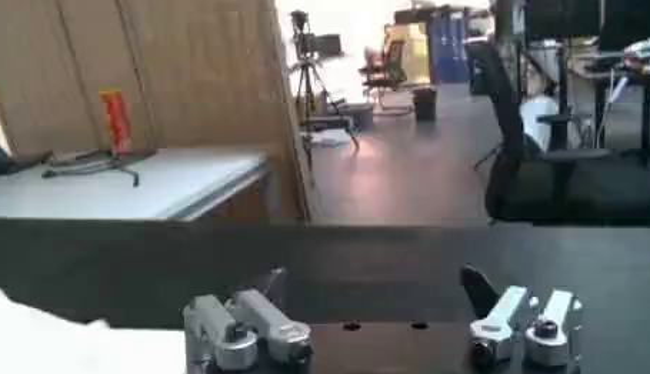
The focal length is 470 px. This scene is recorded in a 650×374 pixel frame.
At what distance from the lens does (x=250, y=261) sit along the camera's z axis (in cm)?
66.3

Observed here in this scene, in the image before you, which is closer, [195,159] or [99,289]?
[99,289]

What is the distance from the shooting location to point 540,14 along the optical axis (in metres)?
2.184

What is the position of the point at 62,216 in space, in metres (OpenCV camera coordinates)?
(-0.560, 0.061, 1.028)

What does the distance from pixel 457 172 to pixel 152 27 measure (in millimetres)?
2568

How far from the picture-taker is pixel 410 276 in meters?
0.552

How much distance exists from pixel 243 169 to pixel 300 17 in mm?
3962

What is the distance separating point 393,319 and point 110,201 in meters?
0.827

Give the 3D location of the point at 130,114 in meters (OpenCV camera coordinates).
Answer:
(-0.720, -0.270, 1.764)

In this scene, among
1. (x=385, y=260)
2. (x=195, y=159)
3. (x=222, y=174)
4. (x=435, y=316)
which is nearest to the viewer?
(x=435, y=316)

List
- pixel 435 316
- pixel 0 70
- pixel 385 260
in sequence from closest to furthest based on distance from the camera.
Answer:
1. pixel 435 316
2. pixel 385 260
3. pixel 0 70

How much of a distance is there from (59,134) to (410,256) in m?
1.920

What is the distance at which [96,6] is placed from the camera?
66.76 inches

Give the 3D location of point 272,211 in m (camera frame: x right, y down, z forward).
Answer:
(-0.157, 0.074, 1.431)

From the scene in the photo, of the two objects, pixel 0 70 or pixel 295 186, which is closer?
pixel 295 186

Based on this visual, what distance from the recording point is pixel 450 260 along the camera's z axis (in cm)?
57.3

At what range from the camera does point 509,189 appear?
160.2 centimetres

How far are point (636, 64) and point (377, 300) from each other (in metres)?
2.001

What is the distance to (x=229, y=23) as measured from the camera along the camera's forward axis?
1497 millimetres

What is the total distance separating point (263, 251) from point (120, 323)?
0.678ft

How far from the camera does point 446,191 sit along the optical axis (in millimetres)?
3190

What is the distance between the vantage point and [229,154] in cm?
139.2

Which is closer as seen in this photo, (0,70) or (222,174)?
(222,174)
